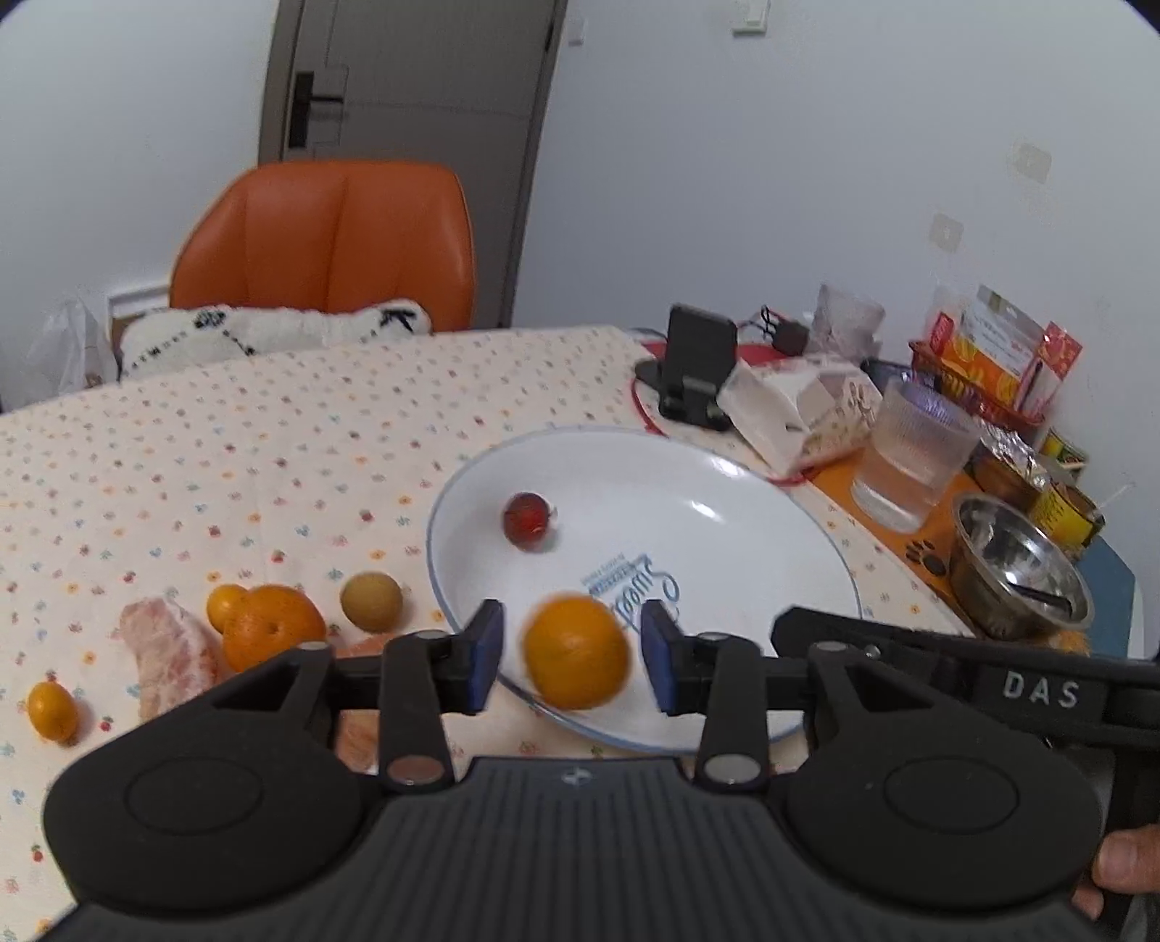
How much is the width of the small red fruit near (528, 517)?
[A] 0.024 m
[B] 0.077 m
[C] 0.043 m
A
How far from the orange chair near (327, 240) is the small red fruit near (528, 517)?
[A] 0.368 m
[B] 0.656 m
B
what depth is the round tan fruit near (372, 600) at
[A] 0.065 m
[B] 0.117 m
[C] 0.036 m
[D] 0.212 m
D
